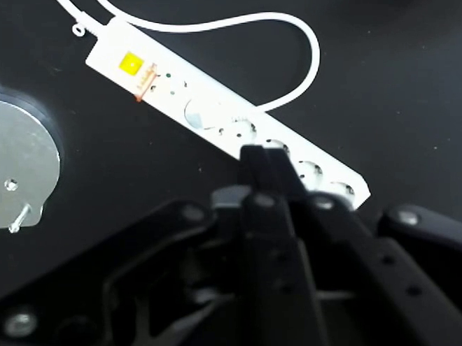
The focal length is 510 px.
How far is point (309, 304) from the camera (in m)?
0.084
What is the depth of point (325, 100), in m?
0.537
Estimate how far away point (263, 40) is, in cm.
51.8
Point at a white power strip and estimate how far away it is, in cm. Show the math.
Position in the image: (156, 75)
Edges: (213, 145), (244, 98)
Span in pixels = √((244 − 213)² + (145 − 98)²) = 56 px
Real span ≈ 5.8 cm
Depth = focal length × real span ÷ span in pixels = 510 × 5.8 ÷ 56 = 52.8 cm
